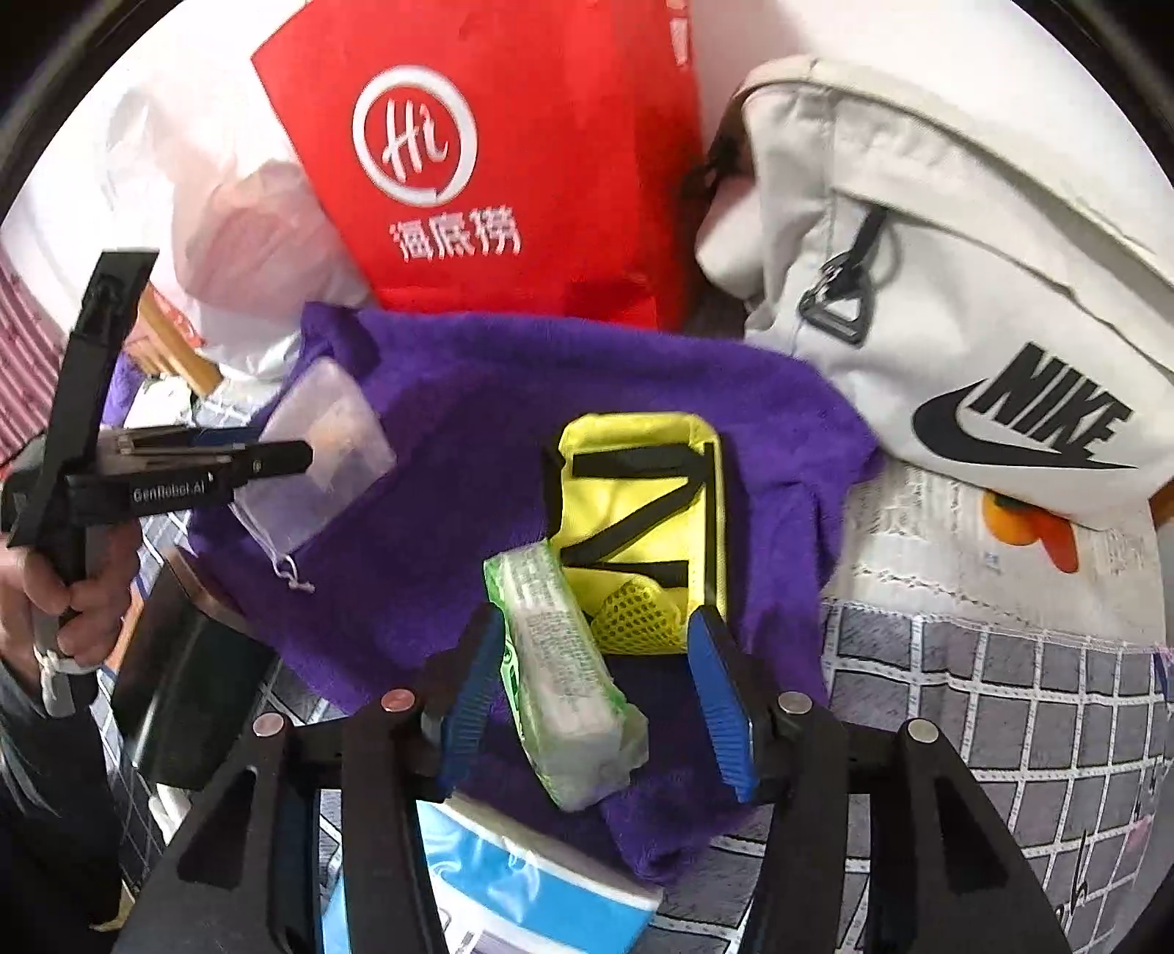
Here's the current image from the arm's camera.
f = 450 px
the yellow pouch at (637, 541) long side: 9.7 cm.
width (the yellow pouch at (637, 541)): 6.8 cm.
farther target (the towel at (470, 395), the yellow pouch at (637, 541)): The towel.
